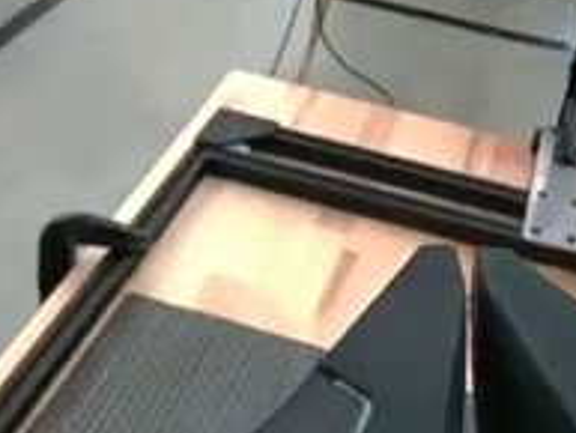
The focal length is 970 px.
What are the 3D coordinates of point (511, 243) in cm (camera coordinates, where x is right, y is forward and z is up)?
(19.1, 81.1, -2.2)

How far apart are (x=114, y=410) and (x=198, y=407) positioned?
5.3 centimetres

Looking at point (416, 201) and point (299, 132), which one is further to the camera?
point (299, 132)

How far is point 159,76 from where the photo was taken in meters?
2.596

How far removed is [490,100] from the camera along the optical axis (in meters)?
2.675

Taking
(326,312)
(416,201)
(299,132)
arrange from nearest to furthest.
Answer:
(326,312) < (416,201) < (299,132)

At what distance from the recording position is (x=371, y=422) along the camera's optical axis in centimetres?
6.7

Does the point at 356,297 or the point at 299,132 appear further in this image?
the point at 299,132

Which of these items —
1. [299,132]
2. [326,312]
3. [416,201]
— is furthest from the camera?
[299,132]

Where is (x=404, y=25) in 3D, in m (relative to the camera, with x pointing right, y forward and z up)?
(0.372, 3.004, 0.605)

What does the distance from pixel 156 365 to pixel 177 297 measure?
67mm

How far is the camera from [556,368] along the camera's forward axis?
75 mm

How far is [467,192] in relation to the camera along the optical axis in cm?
86.1

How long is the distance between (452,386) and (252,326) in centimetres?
65.0

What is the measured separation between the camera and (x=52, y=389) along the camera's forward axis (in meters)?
0.659

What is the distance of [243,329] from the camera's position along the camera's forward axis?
0.715 metres

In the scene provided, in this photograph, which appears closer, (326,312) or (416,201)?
(326,312)

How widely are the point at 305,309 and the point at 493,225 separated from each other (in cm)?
19.0

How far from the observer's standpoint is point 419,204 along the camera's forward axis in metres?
0.833

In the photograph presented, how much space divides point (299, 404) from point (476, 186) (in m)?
0.813

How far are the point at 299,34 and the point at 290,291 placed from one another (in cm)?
218.7

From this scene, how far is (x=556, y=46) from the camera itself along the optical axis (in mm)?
2981

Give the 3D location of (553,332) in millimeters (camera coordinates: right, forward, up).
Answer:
(23, 82, -10)
